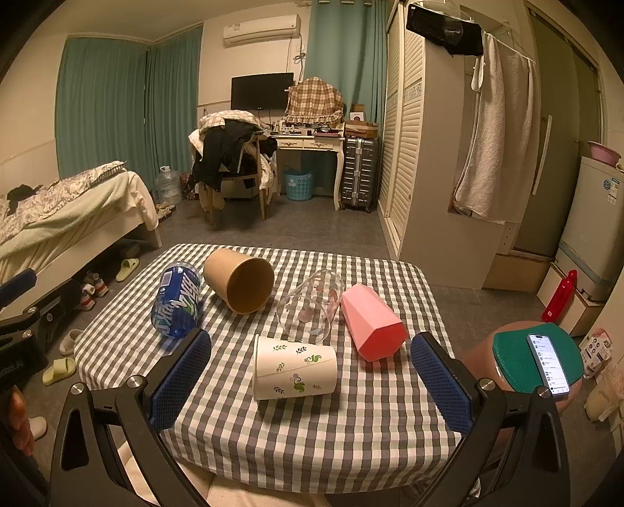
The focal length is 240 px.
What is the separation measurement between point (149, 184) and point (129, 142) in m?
0.778

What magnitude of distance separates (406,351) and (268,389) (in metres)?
0.190

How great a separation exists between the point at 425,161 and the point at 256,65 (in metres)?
2.385

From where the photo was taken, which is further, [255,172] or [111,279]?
[255,172]

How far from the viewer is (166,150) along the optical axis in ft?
9.084

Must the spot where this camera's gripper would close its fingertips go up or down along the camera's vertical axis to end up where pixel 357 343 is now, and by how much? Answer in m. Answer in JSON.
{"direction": "down", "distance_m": 0.060}

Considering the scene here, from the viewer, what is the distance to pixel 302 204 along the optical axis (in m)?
2.458

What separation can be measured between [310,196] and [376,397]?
98.54 inches

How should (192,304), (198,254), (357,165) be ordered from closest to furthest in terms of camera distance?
1. (192,304)
2. (198,254)
3. (357,165)

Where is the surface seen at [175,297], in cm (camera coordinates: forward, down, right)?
(27.6, 4.7, -17.8)

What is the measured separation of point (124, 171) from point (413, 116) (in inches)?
73.32

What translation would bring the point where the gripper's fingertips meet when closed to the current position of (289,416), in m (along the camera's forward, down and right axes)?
(0.085, 0.126, -0.025)

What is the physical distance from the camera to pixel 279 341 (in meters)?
0.234

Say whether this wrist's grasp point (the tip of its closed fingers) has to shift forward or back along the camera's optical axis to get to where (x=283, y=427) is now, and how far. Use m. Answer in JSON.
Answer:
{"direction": "forward", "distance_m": 0.074}

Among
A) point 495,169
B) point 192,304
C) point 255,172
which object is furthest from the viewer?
point 255,172

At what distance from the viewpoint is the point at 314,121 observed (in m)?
2.124

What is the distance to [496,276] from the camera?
1209mm

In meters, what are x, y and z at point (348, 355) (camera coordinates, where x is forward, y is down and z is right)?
(0.290, 0.120, 0.047)

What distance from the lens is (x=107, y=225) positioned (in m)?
1.025

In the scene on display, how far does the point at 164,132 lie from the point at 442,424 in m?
3.926

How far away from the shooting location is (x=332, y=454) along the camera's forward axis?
17.7cm

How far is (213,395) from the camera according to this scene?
0.227 metres

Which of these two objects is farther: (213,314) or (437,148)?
(437,148)

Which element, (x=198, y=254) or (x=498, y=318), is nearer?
(x=198, y=254)

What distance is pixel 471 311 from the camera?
3.606 ft

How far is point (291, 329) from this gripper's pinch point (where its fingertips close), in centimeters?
20.8

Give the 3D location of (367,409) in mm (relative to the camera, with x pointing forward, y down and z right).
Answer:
(221, 160, 61)
